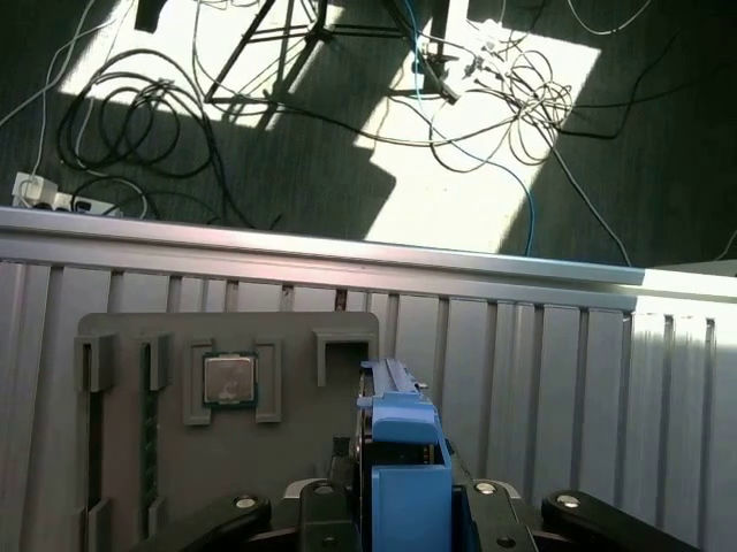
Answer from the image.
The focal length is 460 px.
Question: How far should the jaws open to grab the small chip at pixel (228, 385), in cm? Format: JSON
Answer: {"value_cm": 3.3}

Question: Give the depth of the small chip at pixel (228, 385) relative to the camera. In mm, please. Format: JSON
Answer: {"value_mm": 308}

